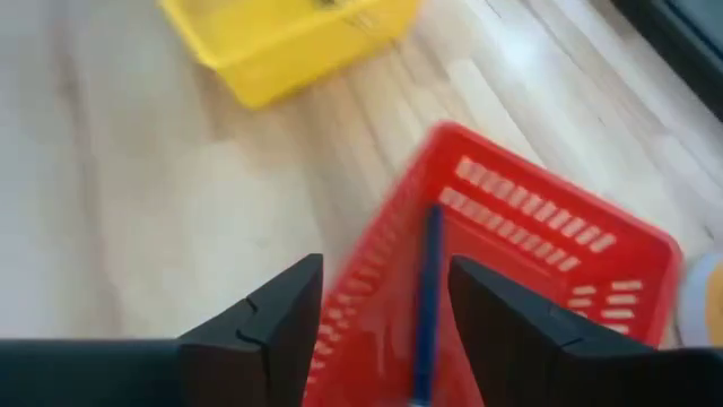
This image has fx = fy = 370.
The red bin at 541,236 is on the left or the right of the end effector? right
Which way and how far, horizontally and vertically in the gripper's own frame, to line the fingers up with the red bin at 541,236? 8.2 cm right; 2.4 cm down
